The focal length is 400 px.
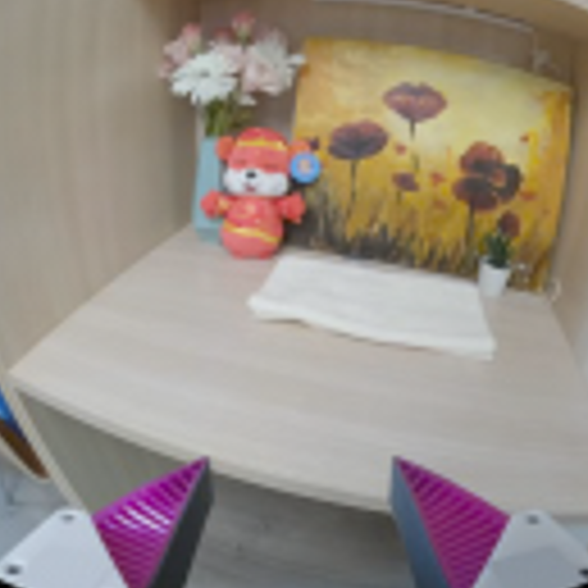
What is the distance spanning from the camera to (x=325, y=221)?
69.7cm

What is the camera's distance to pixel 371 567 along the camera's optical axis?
82.7 centimetres

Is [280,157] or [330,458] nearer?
[330,458]

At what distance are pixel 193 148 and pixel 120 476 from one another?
26.88 inches

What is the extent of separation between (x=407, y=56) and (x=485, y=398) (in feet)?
1.787

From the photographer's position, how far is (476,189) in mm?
609

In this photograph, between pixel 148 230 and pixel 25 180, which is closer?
pixel 25 180

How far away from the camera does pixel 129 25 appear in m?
0.473

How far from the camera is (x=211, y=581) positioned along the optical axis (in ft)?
2.544

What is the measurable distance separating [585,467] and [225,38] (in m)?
0.819

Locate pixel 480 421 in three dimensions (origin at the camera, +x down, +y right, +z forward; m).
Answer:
(0.135, 0.201, 0.379)

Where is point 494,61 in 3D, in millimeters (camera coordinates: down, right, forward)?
(-419, 355, 553)

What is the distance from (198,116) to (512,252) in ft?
2.190

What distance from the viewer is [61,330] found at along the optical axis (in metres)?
0.488

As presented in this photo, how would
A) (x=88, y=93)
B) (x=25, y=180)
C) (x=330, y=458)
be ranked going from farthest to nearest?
(x=88, y=93), (x=25, y=180), (x=330, y=458)

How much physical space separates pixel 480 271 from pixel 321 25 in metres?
0.526

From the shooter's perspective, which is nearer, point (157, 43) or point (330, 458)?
point (330, 458)

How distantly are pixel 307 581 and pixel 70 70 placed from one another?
44.26 inches

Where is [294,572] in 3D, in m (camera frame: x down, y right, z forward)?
(0.689, -0.001, 0.816)

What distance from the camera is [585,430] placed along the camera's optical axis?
35.3cm

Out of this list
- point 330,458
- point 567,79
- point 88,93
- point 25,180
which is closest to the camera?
point 330,458

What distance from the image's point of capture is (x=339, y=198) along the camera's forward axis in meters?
0.679

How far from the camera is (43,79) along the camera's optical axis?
1.182ft
